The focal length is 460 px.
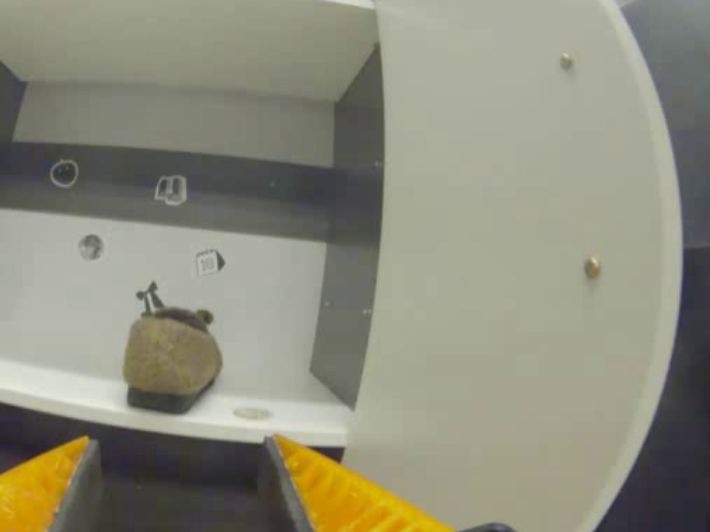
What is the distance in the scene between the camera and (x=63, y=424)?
47.0 centimetres

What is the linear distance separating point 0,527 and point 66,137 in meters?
0.633

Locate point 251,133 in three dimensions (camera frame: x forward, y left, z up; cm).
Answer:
(60.1, 13.8, 21.4)

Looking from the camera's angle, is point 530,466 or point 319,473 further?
point 530,466

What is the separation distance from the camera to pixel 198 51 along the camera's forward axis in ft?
1.550

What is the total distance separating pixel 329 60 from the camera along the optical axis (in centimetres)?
50.4

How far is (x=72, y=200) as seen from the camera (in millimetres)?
520

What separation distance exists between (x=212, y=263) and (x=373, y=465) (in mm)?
379

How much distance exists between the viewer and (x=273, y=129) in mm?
611

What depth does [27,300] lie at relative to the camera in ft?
1.617

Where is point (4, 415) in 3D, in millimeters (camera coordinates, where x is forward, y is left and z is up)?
(442, 457, -247)

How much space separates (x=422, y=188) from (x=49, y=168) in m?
0.518

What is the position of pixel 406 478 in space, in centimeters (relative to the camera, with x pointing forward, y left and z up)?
(27.2, -4.8, -15.7)

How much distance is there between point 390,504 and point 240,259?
51.7 centimetres

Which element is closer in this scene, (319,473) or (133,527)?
(319,473)

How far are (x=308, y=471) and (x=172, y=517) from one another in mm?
417

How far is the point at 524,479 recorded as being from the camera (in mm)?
179

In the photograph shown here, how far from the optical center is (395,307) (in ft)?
1.129

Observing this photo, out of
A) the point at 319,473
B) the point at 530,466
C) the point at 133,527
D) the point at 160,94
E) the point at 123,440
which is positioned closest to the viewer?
the point at 319,473

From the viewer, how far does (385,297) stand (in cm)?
35.7

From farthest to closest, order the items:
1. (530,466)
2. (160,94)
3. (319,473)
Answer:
1. (160,94)
2. (530,466)
3. (319,473)

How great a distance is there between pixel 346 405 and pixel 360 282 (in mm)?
145

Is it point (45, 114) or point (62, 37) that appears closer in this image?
point (62, 37)
